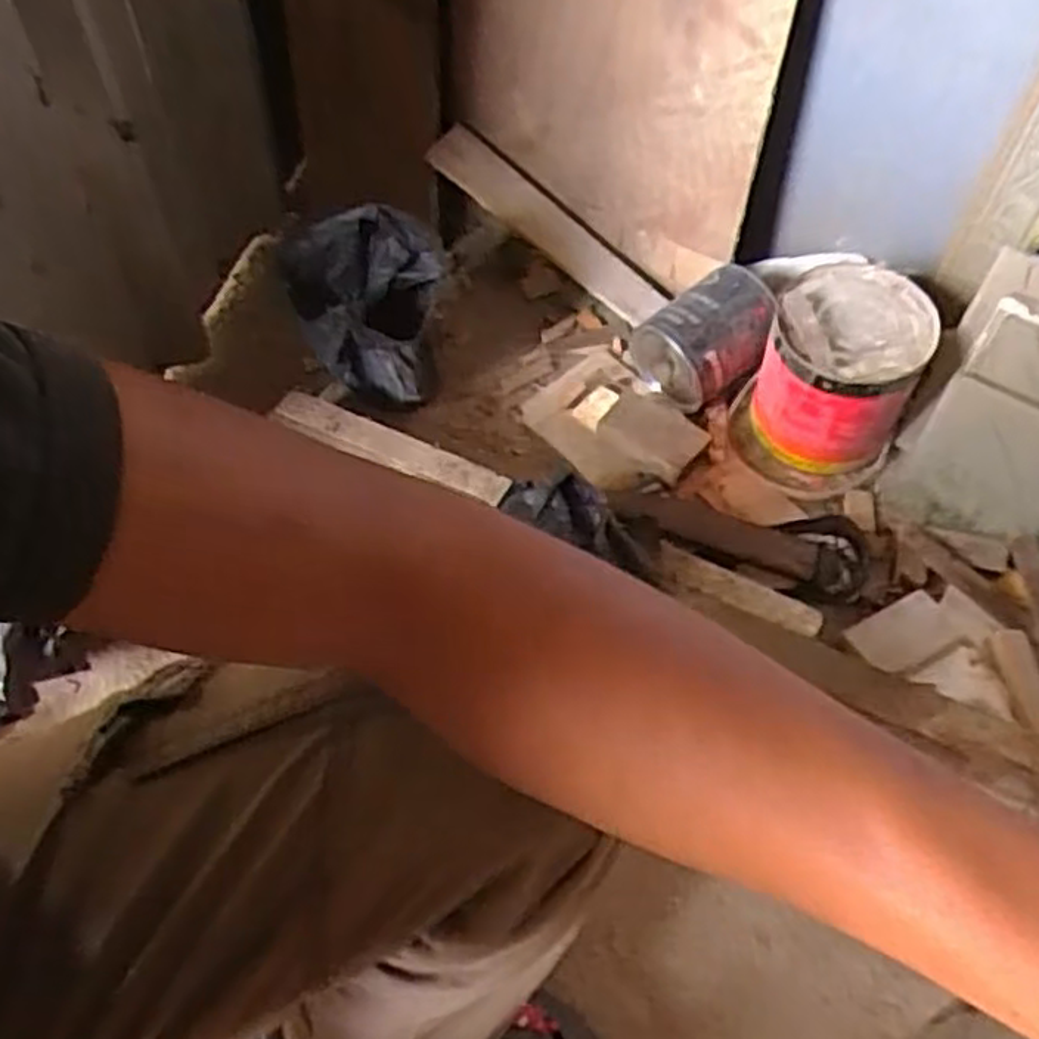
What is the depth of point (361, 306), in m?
0.850
